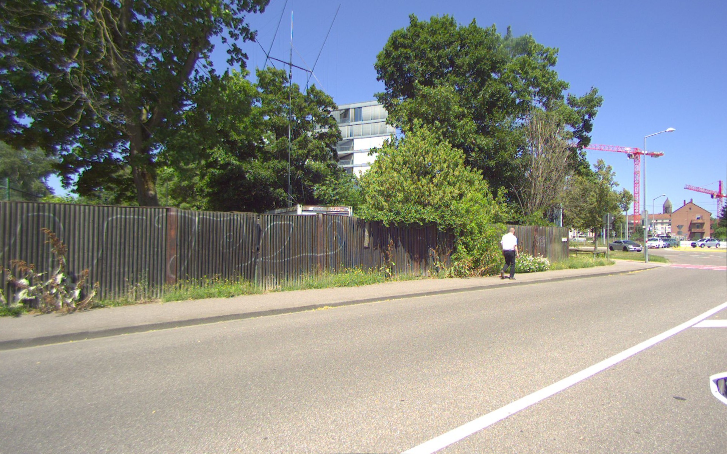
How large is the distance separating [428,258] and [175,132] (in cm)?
1117

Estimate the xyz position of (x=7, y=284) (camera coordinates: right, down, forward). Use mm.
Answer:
(-6818, 1001, 7075)

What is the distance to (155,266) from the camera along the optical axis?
337 inches

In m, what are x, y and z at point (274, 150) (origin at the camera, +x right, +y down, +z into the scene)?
(-7.73, -6.41, 31.33)

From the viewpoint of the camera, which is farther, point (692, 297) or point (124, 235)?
point (692, 297)

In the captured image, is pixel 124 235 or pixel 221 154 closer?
pixel 124 235

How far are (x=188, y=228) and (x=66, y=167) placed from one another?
1166 centimetres

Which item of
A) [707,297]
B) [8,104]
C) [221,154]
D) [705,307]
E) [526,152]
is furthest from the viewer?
[221,154]

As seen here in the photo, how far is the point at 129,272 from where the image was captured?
822 cm

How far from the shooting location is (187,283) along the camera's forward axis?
8794 millimetres

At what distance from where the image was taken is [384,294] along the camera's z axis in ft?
30.7

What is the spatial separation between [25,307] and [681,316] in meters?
12.6

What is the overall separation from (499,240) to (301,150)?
59.3 feet

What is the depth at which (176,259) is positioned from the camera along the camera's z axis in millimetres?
8760

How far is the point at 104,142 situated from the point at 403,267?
14.2 m

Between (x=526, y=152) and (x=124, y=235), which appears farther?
(x=526, y=152)

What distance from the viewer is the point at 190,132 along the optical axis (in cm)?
1523

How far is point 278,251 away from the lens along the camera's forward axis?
33.8 feet

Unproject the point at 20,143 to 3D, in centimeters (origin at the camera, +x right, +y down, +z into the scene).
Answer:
(-1214, -290, 1308)

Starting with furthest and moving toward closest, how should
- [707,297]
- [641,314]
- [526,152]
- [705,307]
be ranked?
[526,152] → [707,297] → [705,307] → [641,314]

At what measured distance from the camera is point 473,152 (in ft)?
65.2

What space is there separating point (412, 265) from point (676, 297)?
7363 mm

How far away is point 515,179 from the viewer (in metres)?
22.1
